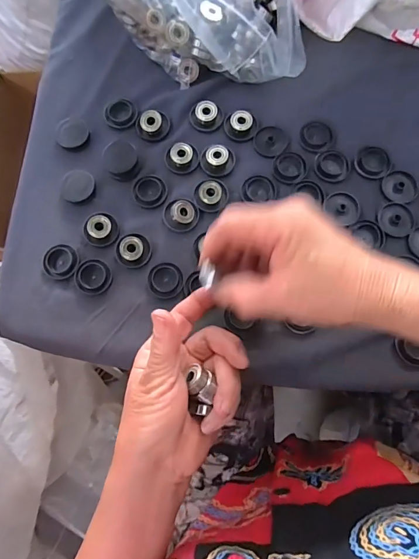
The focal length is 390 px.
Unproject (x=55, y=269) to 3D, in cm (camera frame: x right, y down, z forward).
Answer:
(-14.3, -0.9, 35.8)

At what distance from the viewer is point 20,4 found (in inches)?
25.92

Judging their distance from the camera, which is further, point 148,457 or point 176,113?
point 176,113

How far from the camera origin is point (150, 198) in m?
0.373

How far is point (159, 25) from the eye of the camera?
1.206 feet

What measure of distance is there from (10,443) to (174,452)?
10.75 inches

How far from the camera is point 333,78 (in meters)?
0.395

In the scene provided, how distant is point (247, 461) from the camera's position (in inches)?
15.88

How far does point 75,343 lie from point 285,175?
0.250 meters

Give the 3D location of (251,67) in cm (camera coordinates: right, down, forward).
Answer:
(4.1, -20.5, 37.4)

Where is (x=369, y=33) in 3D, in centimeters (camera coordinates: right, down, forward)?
(16.9, -25.9, 40.7)

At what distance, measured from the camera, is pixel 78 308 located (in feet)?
1.154

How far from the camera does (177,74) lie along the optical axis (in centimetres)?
39.7

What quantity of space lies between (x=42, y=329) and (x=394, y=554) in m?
0.308

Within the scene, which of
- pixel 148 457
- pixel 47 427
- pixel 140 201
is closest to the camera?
pixel 148 457

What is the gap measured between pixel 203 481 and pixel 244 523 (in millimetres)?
89

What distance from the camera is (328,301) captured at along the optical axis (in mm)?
228

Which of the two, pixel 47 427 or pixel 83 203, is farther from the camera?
pixel 47 427

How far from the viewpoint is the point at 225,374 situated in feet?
0.893

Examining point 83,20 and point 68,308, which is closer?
point 68,308

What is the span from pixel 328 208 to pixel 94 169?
0.756ft

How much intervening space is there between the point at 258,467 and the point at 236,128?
0.350 meters

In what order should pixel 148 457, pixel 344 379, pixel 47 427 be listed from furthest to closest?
pixel 47 427, pixel 344 379, pixel 148 457
